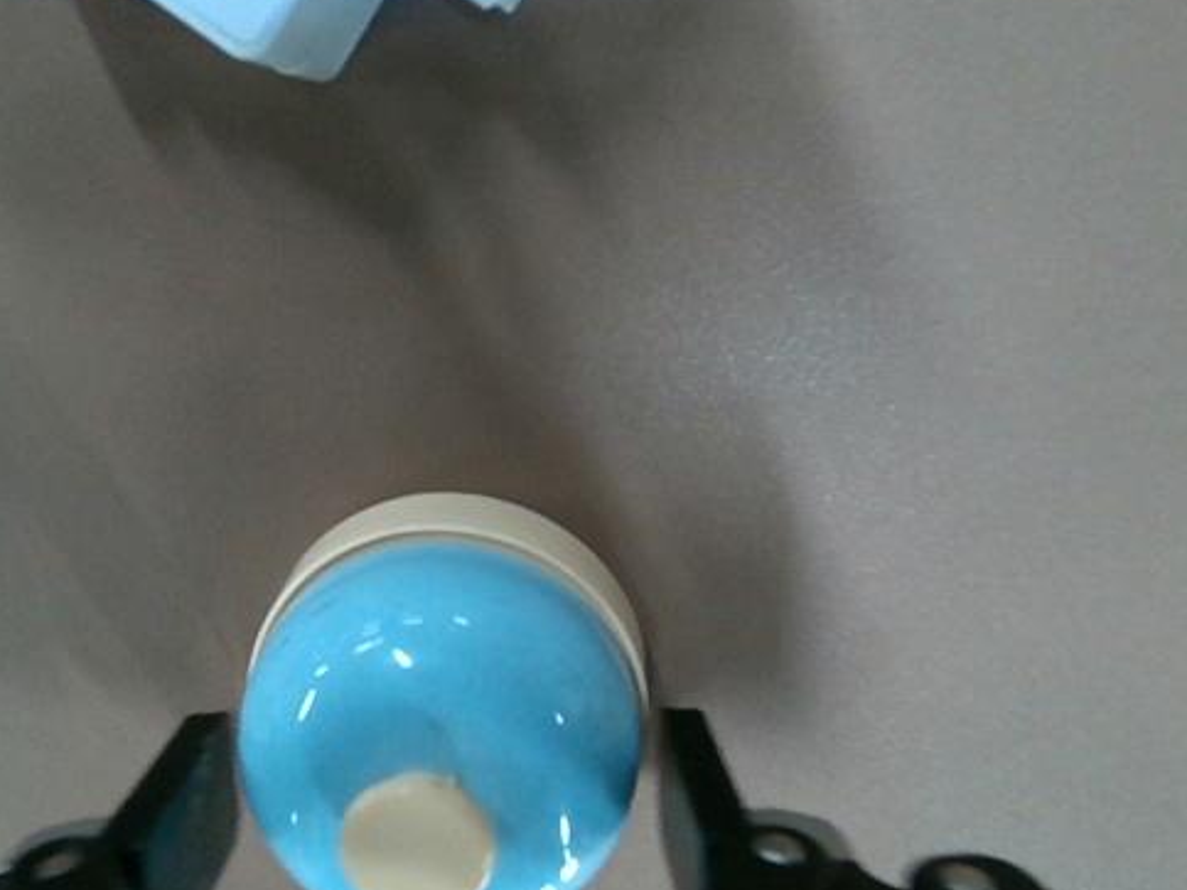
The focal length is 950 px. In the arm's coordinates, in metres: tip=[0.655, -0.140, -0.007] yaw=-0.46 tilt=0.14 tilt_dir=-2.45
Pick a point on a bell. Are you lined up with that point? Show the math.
Bell: pixel (443, 751)
Where the gripper would land: (444, 746)
Gap right in the image ≈ 0.005 m
Gap up in the image ≈ 0.028 m
Image right, in the arm's axes = (cos(yaw), sin(yaw)) = (cos(-0.46), sin(-0.46)) = (0.896, -0.444)
Image up, in the arm's axes = (-sin(yaw), cos(yaw)) = (0.444, 0.896)
Move = gap right * image right + gap up * image up = 0.005 * (0.896, -0.444) + 0.028 * (0.444, 0.896) = (0.017, 0.023) m
New position = tip + move = (0.655, -0.140) + (0.017, 0.023) = (0.672, -0.117) m
Length of the move = sqrt(0.017^2 + 0.023^2) = 0.029 m
Lined up (within 0.02 m)? 0.029 >= 0.02, so no
